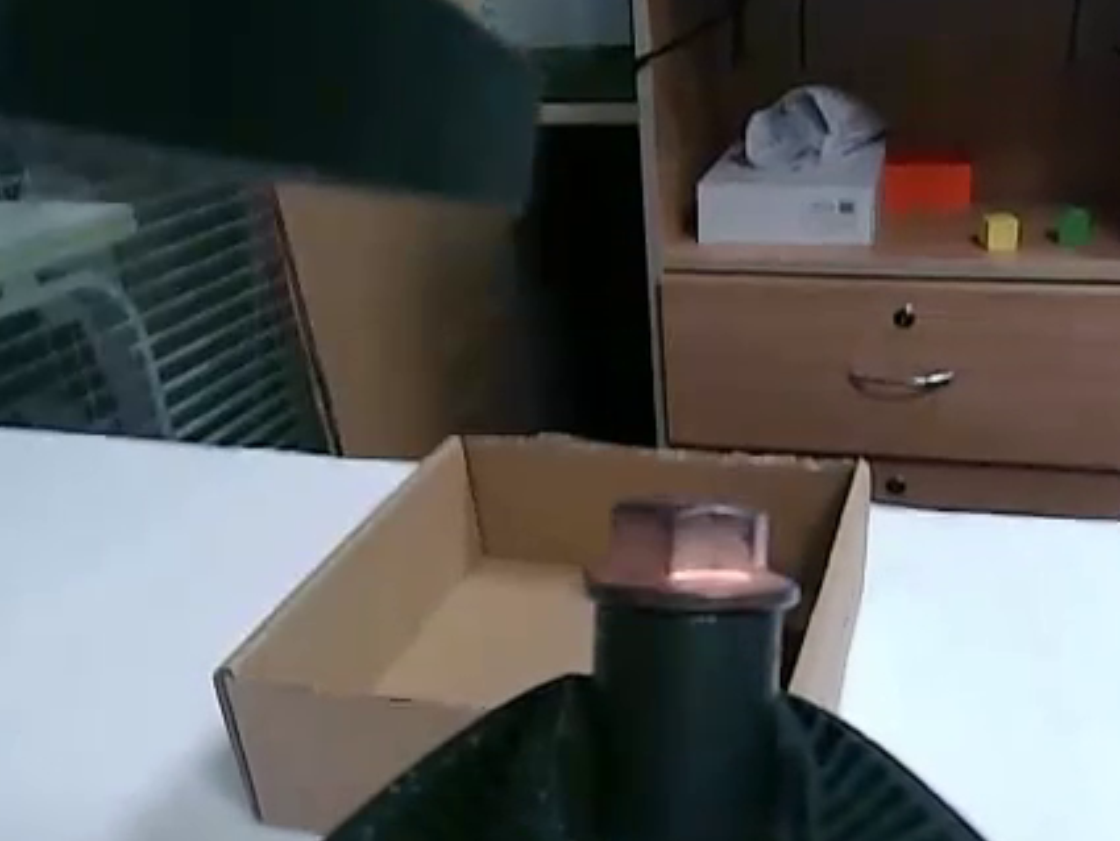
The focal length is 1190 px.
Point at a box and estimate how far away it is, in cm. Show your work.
Pixel: (820, 204)
Opposite edges: (699, 193), (878, 193)
Apparent size = 878 - 699 = 179 px
Physical size ~ 16.4 cm
Distance from the camera = focal length * physical size / apparent size = 1190 * 16.4 / 179 = 109.0 cm
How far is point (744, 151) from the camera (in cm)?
117.0
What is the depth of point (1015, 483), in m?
1.077
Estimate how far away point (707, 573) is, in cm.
12.5
